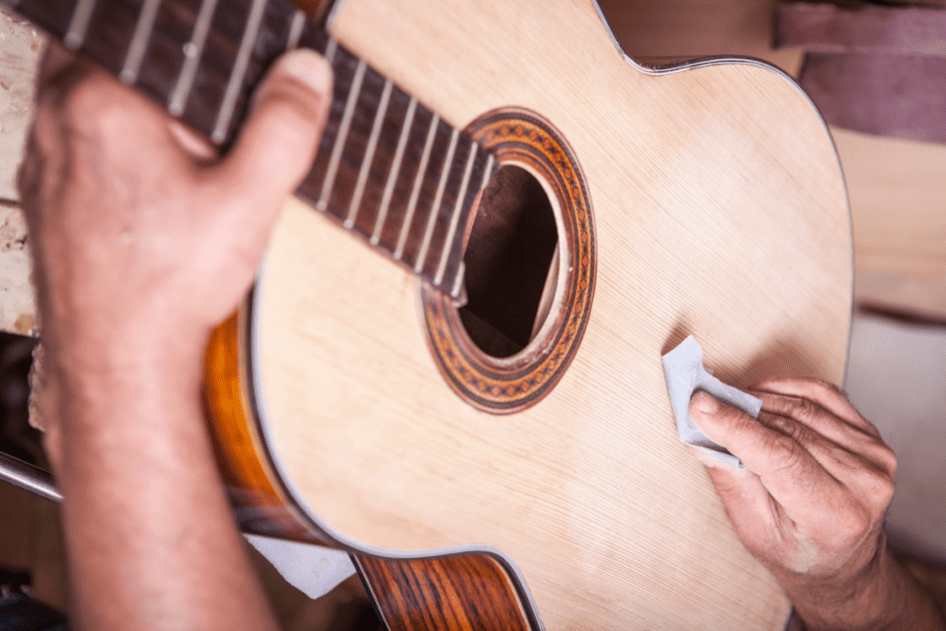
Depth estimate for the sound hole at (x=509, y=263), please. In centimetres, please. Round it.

29 cm

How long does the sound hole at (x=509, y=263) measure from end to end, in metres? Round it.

0.08 m

